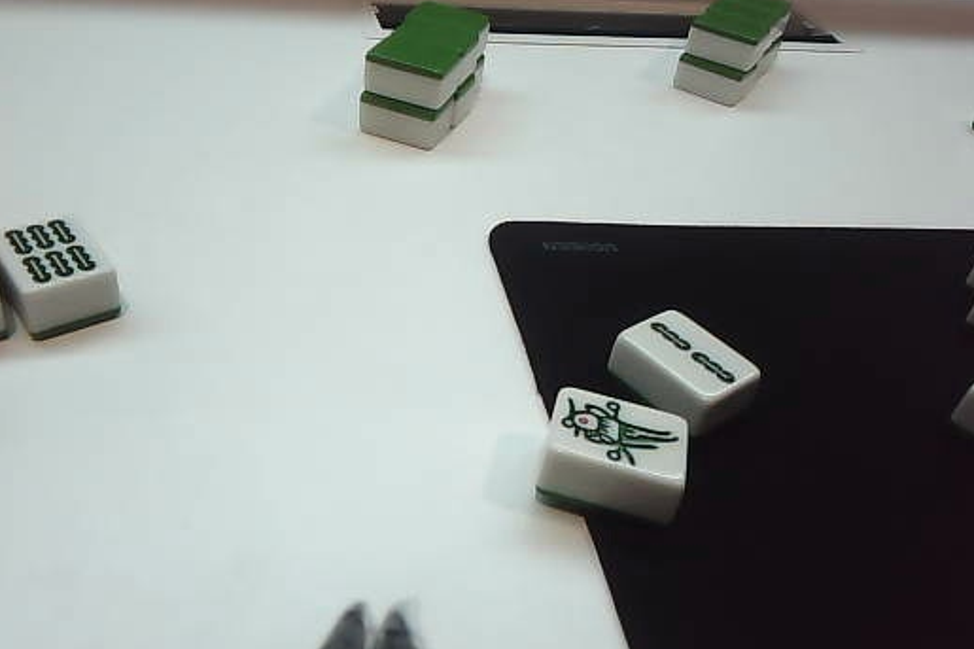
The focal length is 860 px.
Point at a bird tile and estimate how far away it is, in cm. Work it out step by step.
Position in the image: (613, 455)
Opposite edges: (546, 442), (687, 473)
Size in pixels = sqrt((687 - 546)^2 + (473 - 442)^2) = 144 px
Physical size ≈ 4.3 cm
Distance = focal length * physical size / size in pixels = 860 * 4.3 / 144 = 25.7 cm
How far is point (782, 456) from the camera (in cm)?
30.4
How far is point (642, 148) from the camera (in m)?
0.503
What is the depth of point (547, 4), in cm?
69.5
